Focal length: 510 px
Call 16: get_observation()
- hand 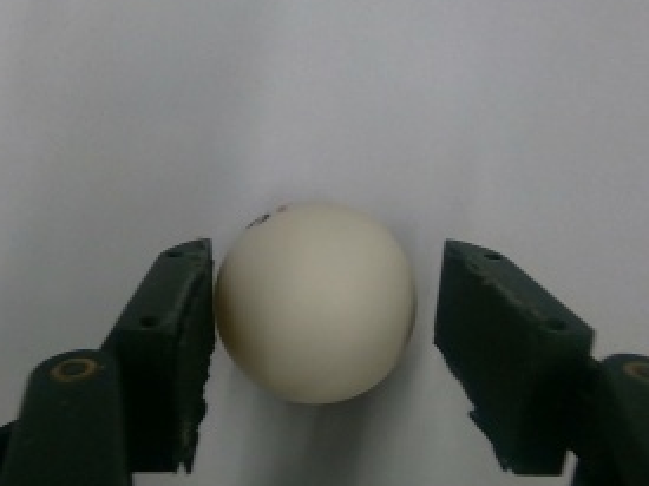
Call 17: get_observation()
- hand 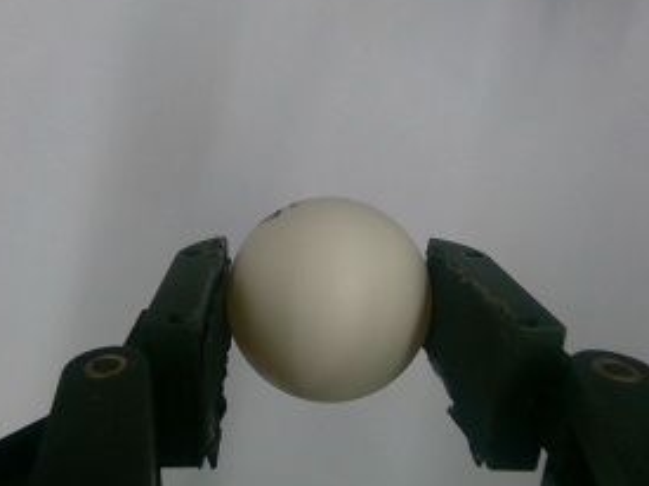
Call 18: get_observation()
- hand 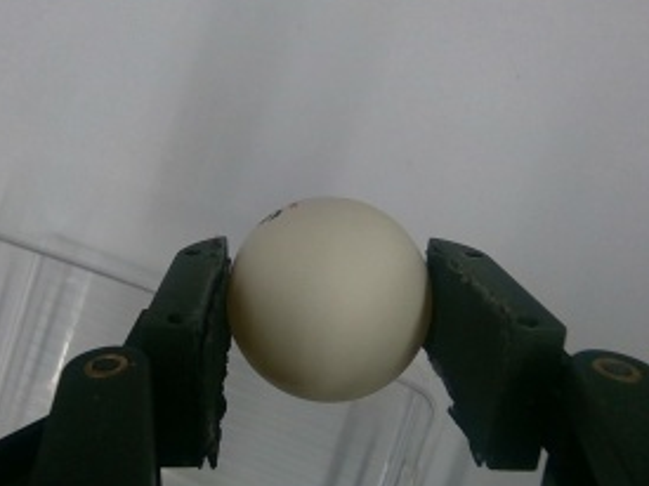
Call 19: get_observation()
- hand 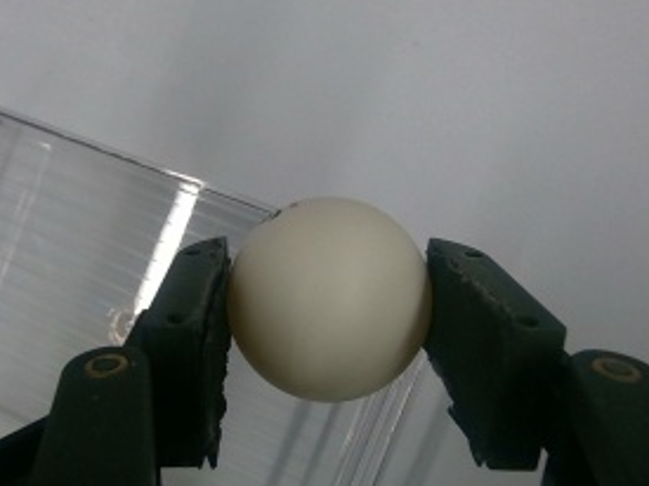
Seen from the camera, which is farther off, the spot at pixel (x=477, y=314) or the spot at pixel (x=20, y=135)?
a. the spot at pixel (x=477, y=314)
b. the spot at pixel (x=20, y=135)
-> b
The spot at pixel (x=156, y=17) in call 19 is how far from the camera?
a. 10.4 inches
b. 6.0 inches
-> a
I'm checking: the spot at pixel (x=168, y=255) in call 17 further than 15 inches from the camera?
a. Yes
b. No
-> b
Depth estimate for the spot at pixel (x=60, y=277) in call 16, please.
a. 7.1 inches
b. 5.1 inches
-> b
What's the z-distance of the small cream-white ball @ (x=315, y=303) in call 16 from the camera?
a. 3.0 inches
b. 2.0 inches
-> a
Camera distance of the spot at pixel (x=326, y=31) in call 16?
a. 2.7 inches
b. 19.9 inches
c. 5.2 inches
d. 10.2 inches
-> c
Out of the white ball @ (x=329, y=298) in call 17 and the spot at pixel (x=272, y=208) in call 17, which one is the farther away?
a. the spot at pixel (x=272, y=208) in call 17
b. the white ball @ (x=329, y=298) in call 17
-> a
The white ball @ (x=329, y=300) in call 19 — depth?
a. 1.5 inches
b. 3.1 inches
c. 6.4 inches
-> b
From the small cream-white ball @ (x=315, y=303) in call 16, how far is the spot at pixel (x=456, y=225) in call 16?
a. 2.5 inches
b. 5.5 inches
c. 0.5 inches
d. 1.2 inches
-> a
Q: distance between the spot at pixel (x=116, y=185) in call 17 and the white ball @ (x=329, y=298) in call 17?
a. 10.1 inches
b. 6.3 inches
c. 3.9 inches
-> a
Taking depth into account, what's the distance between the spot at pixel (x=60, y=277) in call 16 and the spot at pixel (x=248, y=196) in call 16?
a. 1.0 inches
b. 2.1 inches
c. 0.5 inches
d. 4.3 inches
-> b
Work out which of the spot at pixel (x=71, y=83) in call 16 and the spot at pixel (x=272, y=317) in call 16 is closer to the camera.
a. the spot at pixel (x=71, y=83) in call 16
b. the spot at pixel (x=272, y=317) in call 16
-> b
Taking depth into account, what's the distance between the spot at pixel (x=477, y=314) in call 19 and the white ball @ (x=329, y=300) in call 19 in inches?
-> 0.8 inches
